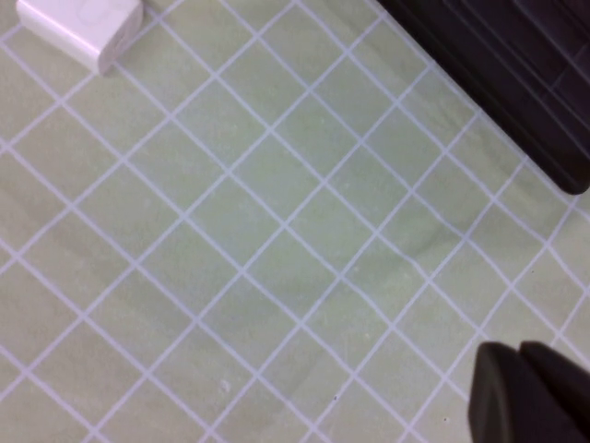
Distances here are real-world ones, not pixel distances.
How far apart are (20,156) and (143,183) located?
6.9cm

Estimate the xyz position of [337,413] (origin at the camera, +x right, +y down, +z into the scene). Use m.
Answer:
(0.028, 0.111, 0.348)

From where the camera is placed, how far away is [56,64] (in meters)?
0.337

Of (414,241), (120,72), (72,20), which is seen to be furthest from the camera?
(414,241)

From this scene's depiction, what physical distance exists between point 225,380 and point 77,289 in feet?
0.328

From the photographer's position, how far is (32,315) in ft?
1.022

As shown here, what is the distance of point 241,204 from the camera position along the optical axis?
354mm

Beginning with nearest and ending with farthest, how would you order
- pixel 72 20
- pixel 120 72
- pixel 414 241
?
pixel 72 20 < pixel 120 72 < pixel 414 241

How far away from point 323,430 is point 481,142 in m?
0.233

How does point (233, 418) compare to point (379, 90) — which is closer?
point (233, 418)

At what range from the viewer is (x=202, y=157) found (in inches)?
13.88

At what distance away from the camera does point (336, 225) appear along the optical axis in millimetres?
369

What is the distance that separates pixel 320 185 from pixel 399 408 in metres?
0.152

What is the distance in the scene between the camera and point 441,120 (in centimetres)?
40.7

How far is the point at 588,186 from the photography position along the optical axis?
0.422 m

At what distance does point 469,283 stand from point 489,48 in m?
0.166

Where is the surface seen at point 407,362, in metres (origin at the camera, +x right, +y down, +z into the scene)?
(0.075, 0.084, 0.366)

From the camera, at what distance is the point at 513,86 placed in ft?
1.317

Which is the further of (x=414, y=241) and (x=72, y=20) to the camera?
(x=414, y=241)

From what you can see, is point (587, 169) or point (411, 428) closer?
point (411, 428)

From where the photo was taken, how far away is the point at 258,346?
13.43 inches

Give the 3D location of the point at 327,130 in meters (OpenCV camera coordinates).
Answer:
(0.023, -0.070, 0.381)

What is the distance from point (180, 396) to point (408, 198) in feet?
0.649
